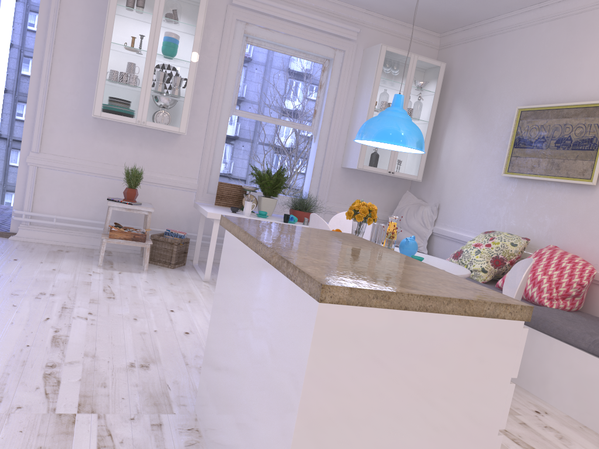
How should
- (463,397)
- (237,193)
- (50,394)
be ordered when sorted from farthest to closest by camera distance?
(237,193)
(50,394)
(463,397)

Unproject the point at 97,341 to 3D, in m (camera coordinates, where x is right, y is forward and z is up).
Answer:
(-1.08, 2.78, -0.63)

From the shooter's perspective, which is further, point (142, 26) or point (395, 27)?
point (395, 27)

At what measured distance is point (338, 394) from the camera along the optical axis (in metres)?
1.28

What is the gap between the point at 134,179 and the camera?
4.57m

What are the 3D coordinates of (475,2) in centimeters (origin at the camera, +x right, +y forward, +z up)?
(164, 481, 206)

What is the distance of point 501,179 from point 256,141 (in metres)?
4.94

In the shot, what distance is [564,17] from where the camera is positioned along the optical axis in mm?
4377

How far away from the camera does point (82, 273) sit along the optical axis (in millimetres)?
4052

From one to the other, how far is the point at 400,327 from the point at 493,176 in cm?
399

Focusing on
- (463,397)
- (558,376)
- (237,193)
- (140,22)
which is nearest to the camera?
(463,397)

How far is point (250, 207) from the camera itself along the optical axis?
464cm

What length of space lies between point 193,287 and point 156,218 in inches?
50.0

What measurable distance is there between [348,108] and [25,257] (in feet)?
11.6

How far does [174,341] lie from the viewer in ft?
9.82

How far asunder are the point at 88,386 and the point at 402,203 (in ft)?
14.3

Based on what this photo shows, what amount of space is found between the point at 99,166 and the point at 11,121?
11.8ft

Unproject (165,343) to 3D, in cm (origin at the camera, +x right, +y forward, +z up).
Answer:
(-76, 294, -67)

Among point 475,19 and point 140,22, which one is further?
point 475,19

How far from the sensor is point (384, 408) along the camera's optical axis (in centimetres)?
133

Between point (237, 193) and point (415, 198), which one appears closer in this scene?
point (237, 193)

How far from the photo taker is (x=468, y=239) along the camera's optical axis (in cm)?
508

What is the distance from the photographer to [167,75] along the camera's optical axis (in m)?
4.68
